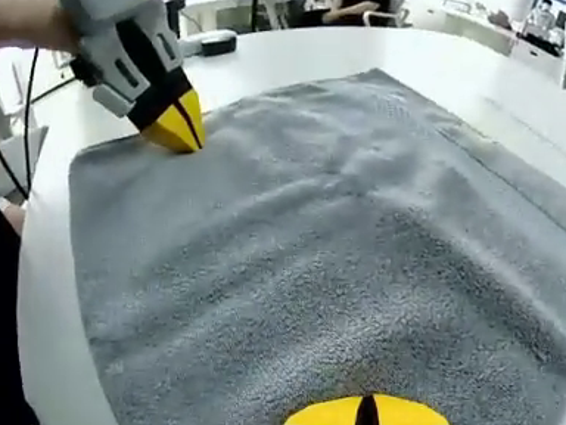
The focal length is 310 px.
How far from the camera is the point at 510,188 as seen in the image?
0.200m

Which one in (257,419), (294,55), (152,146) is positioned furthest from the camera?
(294,55)

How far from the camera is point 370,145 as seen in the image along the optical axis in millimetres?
231

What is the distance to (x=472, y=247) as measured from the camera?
15.6 cm

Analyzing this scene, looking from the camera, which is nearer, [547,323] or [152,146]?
[547,323]

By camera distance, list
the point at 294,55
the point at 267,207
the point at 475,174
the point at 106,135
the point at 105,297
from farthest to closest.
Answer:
the point at 294,55, the point at 106,135, the point at 475,174, the point at 267,207, the point at 105,297

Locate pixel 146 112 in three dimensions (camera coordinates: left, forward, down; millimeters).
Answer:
(101, 202, -73)

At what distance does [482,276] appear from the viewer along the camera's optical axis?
0.141m

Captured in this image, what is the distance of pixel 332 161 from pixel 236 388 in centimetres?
15.8

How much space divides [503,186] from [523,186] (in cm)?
2.6

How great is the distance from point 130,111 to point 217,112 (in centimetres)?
9.8

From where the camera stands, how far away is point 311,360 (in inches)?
4.59

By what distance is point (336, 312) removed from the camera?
132 mm

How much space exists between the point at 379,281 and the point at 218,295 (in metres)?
0.078

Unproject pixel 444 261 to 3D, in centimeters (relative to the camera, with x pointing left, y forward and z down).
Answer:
(-8.6, 14.9, 2.5)

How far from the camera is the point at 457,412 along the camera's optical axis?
0.305 feet

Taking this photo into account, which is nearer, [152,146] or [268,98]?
[152,146]

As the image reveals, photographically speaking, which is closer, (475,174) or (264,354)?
(264,354)

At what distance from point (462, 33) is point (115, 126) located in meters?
3.382

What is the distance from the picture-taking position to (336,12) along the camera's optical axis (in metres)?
1.752

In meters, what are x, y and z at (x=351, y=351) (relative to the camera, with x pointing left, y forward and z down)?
(-0.027, 0.118, 0.058)

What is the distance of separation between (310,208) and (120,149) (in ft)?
0.611

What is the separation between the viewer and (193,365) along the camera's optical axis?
0.385 feet
